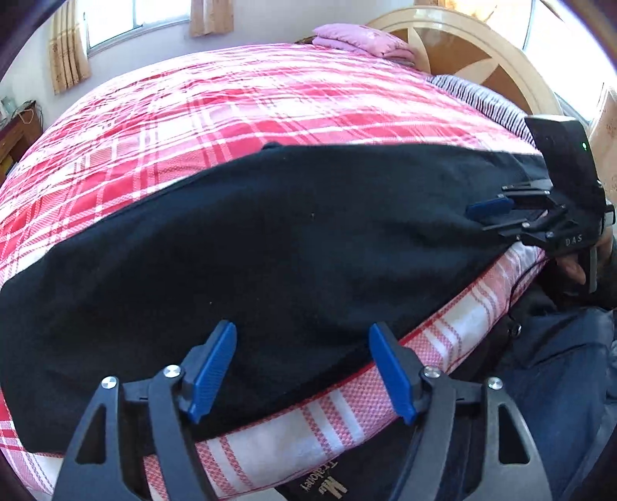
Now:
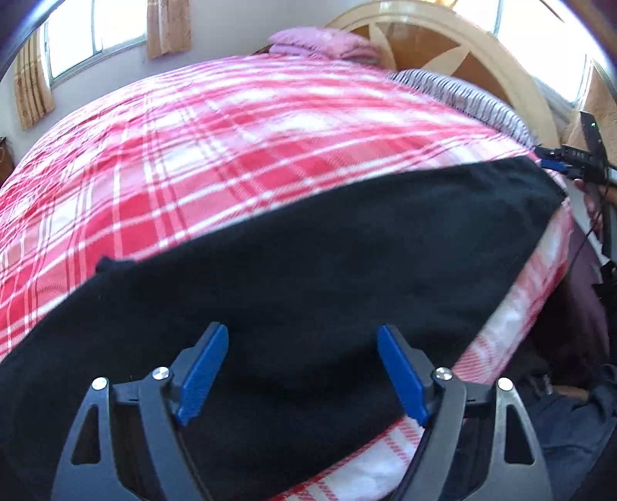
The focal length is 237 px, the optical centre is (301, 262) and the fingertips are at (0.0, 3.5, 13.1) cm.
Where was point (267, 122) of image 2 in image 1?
[351, 98]
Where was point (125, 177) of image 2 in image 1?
[245, 109]
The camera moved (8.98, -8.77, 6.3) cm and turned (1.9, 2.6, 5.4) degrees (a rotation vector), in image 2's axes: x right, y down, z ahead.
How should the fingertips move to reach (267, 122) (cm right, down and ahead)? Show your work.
Match in image 1: (351, 98)
Lens distortion: too large to triangulate
Depth by eye ≈ 27.5 cm
Right of the camera ≈ -4.6 cm
Down from the camera ≈ -18.8 cm
From the fingertips = (right, down, depth) − fingertips = (-4.6, -18.8, 27.5) − (0.0, 3.5, 13.1) = (-4.6, -22.3, 14.4) cm
Would closing now pinch that exact spot? no
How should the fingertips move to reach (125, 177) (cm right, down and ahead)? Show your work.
Match in image 1: (245, 109)
Lens distortion: too large to triangulate
Depth by eye ≈ 19.5 cm
Right of the camera ≈ -19.4 cm
Down from the camera ≈ -9.5 cm
From the fingertips = (right, down, depth) − fingertips = (-19.4, -9.5, 19.5) − (0.0, 3.5, 13.1) = (-19.4, -13.0, 6.4) cm
Would closing now pinch that exact spot? no
